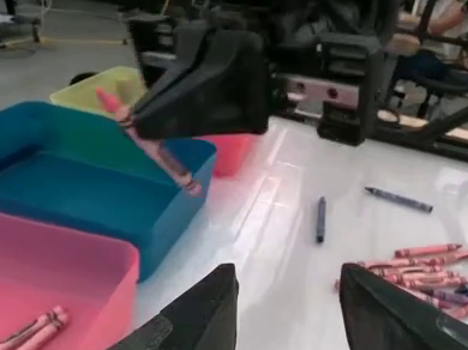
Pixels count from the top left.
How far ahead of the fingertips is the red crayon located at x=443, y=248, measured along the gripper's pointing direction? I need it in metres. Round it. 0.30 m
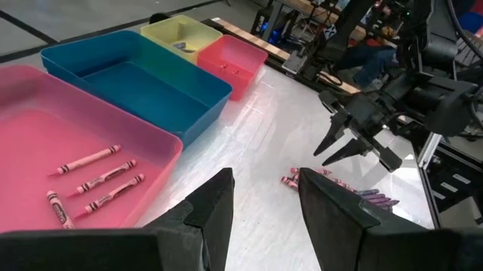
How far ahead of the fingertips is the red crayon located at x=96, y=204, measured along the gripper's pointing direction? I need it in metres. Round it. 0.15 m
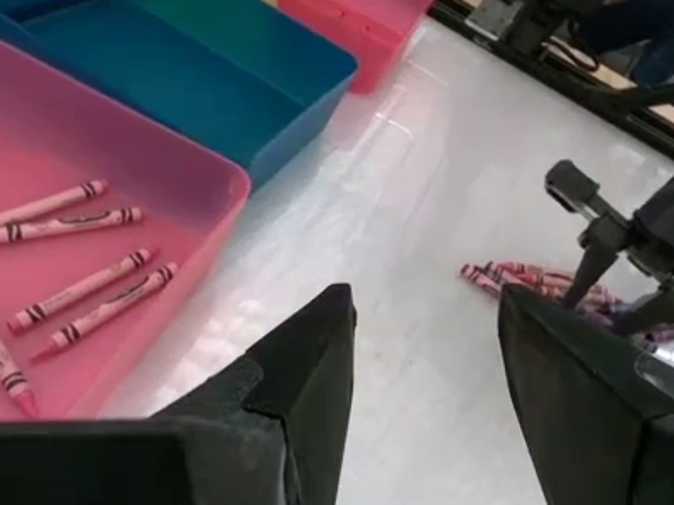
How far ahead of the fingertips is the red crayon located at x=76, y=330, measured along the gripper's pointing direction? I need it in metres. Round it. 0.15 m
